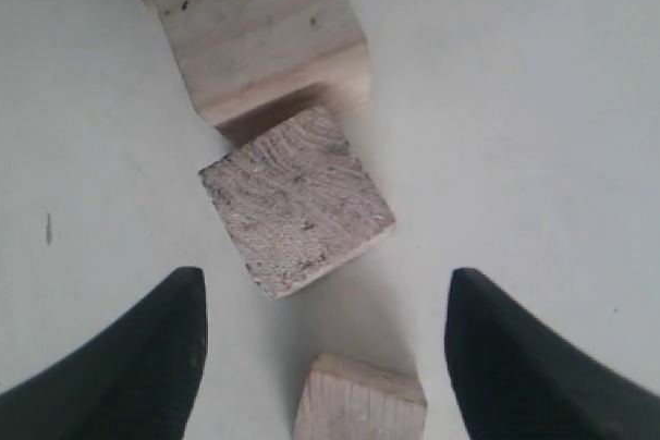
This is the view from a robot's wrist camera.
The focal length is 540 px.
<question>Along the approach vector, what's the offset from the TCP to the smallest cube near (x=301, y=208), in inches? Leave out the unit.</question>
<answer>2.2</answer>
